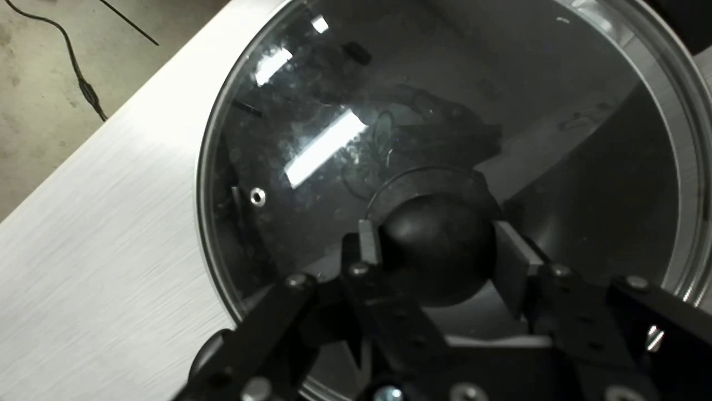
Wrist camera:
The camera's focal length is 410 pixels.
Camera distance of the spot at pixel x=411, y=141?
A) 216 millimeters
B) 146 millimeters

A)

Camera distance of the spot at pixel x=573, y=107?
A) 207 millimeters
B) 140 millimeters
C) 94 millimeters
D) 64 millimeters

A)

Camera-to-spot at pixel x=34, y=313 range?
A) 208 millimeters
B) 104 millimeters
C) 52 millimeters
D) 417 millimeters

D)

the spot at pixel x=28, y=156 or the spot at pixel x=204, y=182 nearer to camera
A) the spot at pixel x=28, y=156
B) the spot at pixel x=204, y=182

B)

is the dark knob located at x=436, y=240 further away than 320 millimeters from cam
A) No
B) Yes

A)

